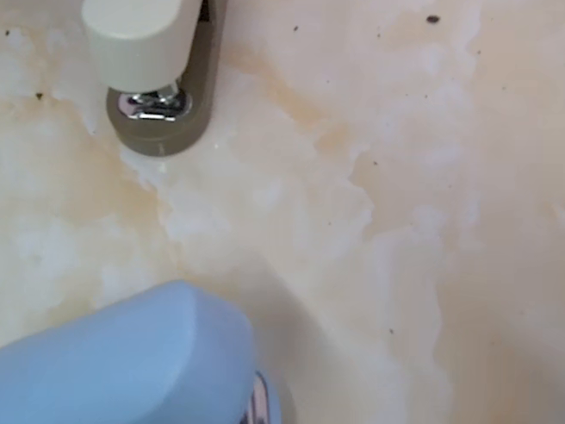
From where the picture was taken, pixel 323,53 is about 17 centimetres away.
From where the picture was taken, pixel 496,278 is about 14 centimetres away.
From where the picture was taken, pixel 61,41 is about 18 centimetres away.
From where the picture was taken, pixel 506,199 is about 15 centimetres away.
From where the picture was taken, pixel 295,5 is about 18 centimetres away.
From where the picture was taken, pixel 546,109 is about 16 centimetres away.
